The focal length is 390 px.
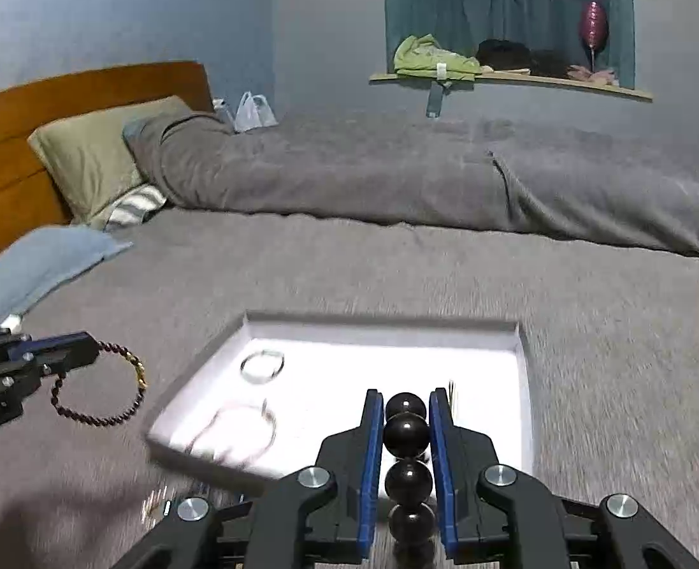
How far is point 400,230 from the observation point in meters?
0.70

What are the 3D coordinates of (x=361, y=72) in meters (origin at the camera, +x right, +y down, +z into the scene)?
(0.037, -1.268, 2.111)

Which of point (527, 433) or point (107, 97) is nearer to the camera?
point (527, 433)

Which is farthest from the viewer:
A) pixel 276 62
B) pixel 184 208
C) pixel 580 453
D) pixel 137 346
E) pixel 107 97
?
pixel 276 62

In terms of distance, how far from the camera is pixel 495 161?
69.1cm

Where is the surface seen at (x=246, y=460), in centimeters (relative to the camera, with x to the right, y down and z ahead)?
(-8.4, 13.4, 27.7)

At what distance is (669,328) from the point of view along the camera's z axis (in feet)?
1.09

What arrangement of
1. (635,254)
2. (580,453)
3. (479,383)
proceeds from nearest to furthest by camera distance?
(580,453) < (479,383) < (635,254)

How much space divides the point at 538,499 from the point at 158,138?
1275 mm

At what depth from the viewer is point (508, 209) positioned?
638mm

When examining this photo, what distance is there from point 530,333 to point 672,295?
241 mm

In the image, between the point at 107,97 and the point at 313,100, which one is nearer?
the point at 107,97

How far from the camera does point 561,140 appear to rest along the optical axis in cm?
98.1

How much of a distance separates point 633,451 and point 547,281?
29.3 centimetres

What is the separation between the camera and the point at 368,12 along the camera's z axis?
6.289 feet

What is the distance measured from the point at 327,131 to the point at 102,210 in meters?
0.76

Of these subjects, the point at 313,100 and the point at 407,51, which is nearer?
the point at 407,51

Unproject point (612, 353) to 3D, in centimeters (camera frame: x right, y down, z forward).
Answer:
(25.6, 6.6, 31.8)

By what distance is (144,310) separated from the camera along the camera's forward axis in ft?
1.73

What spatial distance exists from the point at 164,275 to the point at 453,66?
1925 millimetres

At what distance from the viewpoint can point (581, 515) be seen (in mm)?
58

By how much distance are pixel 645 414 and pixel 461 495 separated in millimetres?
284

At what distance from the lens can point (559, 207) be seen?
0.59 meters
